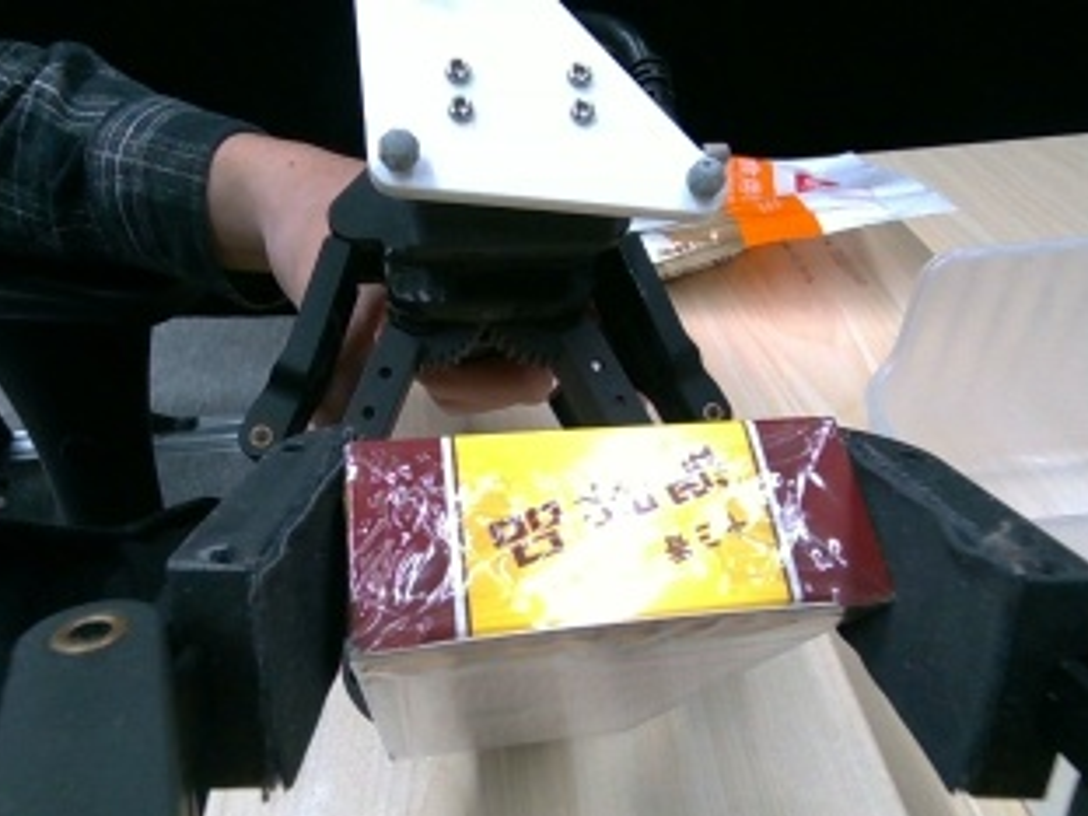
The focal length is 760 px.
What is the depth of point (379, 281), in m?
0.19
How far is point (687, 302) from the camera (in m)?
0.40
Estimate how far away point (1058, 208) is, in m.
0.45
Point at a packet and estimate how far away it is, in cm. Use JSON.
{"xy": [813, 197], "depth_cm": 39.6}
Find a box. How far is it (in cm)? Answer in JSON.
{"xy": [592, 565], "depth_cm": 7.9}
